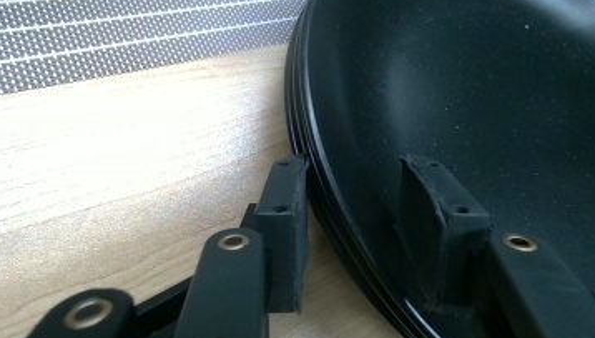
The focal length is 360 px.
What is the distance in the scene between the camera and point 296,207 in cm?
7.9

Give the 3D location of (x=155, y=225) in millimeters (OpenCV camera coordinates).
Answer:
(-47, 19, 123)

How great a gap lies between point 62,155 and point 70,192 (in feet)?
0.043

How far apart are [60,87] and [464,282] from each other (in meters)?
0.140

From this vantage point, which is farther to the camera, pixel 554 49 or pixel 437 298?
pixel 554 49

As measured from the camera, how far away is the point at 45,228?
0.371 feet

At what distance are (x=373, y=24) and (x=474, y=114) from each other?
0.211ft

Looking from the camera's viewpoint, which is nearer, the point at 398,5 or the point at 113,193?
the point at 113,193

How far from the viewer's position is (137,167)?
0.128 meters

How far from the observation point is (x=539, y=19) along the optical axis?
187 millimetres

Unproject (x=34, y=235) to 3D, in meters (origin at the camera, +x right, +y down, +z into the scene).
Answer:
(-0.078, 0.020, 0.112)

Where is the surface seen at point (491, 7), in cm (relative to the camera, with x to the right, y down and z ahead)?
(10.2, -8.5, 18.2)

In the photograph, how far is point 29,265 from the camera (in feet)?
0.357

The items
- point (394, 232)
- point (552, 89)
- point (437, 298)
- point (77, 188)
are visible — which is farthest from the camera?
point (552, 89)

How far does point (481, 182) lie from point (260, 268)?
122mm

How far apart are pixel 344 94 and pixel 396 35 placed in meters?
0.057

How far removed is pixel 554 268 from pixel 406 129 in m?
0.089

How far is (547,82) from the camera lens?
183 mm

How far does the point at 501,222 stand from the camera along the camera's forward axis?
142mm

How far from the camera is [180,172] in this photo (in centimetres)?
13.1

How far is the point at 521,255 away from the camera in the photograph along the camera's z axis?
0.204 feet

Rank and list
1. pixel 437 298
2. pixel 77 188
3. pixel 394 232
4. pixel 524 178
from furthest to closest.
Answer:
pixel 524 178 > pixel 77 188 > pixel 394 232 > pixel 437 298

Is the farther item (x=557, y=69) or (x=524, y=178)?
(x=557, y=69)
